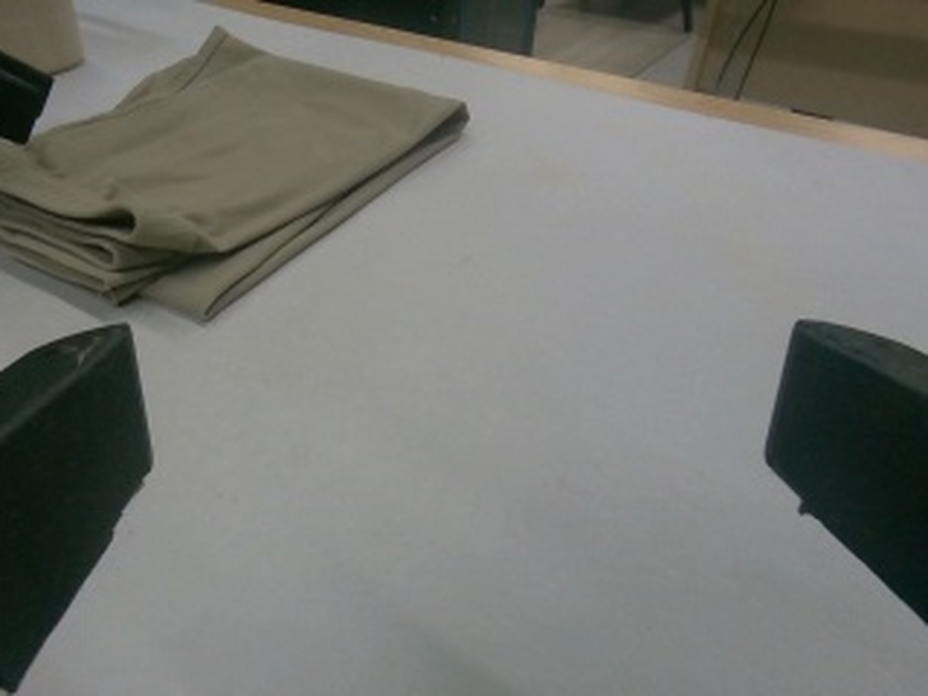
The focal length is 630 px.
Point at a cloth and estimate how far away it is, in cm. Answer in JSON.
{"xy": [137, 221], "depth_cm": 23.3}
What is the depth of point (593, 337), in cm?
23.6
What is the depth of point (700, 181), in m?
0.333
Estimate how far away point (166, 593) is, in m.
0.160
